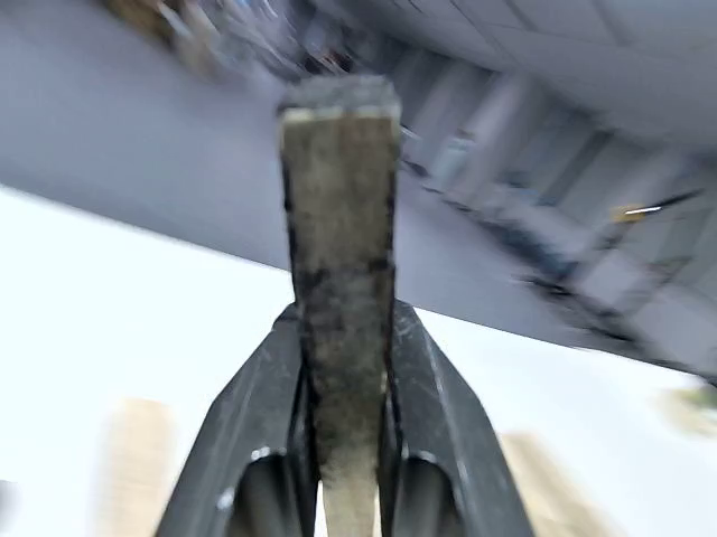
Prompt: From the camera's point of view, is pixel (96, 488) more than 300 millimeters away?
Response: No.

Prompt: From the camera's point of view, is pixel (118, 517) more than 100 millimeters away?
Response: Yes.

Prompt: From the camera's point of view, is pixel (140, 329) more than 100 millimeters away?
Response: Yes.

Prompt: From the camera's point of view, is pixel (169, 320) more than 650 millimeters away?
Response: No.

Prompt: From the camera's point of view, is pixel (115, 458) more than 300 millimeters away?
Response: No.

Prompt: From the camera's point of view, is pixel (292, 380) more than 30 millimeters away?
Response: Yes.

